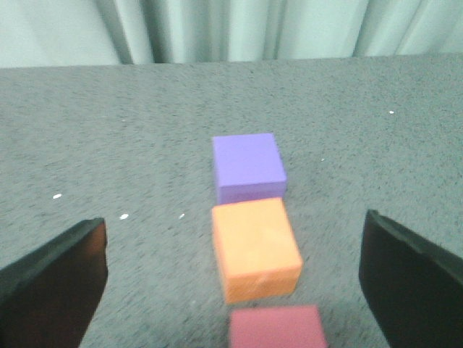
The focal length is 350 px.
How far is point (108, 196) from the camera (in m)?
0.366
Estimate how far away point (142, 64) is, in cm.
52.1
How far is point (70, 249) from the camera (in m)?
0.077
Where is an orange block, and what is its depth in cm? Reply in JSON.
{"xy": [259, 260], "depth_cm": 26.4}
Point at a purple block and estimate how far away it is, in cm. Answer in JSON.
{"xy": [248, 166], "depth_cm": 32.2}
